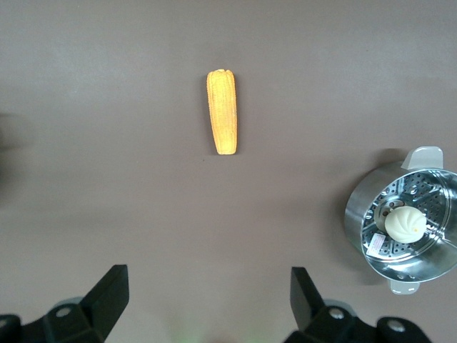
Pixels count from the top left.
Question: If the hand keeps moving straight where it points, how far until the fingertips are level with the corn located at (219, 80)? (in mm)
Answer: Roughly 343 mm.

